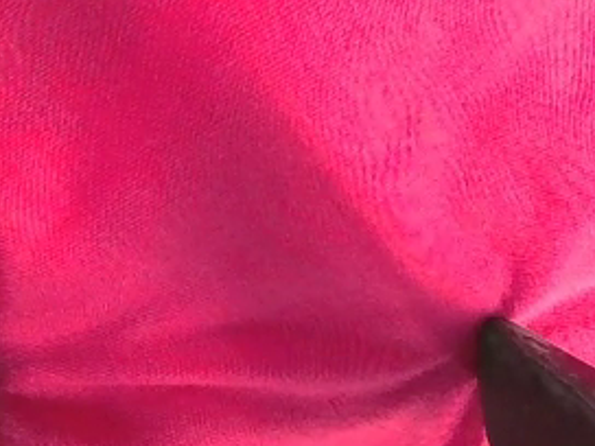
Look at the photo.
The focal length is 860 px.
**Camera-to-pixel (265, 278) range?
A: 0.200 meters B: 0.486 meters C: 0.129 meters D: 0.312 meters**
C

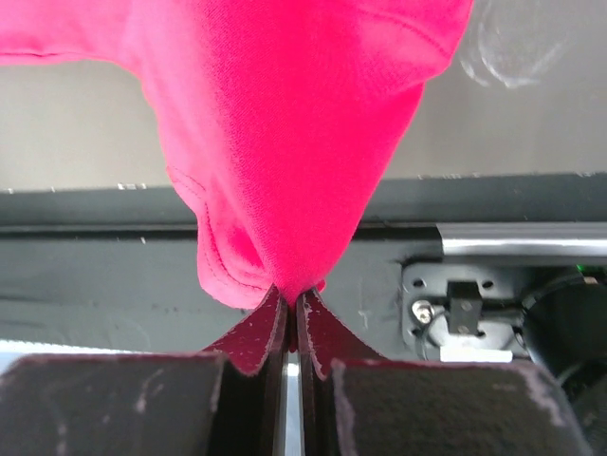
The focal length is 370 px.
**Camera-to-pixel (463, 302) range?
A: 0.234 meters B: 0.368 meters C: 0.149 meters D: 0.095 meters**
A

